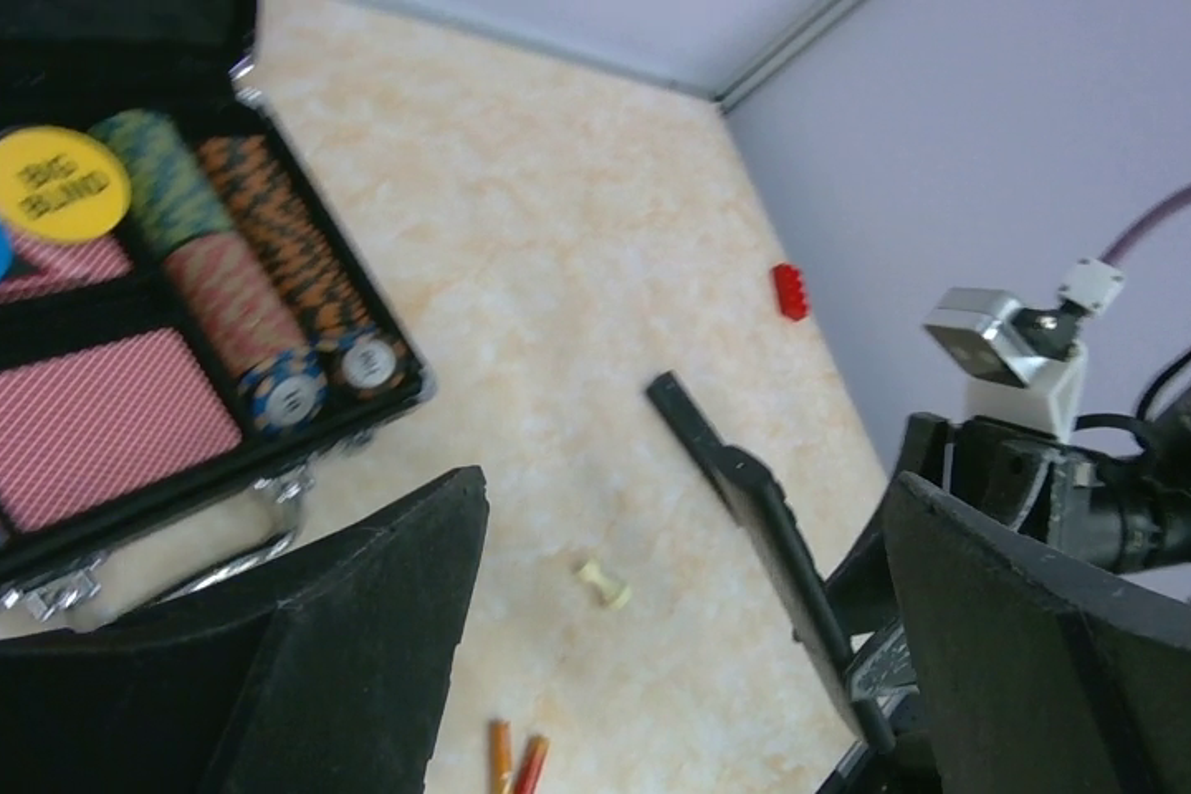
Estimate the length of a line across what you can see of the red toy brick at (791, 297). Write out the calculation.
True size ≈ 6.8 cm
Opposite edges: (784, 264), (796, 319)
Apparent size = √((796 - 784)² + (319 - 264)²) = 56 px
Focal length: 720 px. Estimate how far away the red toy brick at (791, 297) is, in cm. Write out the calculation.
Distance = focal length · true size / apparent size = 720 · 6.8 / 56 = 87.4 cm
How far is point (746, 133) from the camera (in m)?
0.980
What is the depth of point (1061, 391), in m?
0.296
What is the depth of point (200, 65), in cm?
38.7
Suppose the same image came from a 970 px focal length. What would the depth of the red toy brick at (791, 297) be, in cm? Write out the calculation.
Distance = focal length · true size / apparent size = 970 · 6.8 / 56 = 117.8 cm
